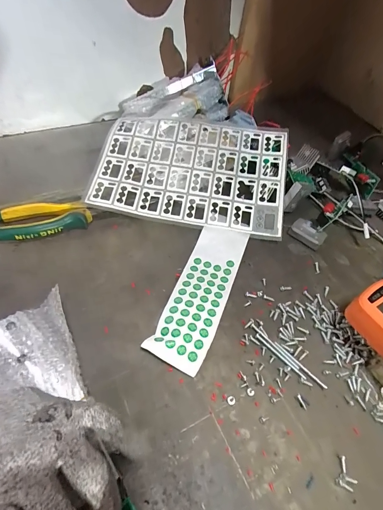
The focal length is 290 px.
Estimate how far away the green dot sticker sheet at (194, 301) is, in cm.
32.8
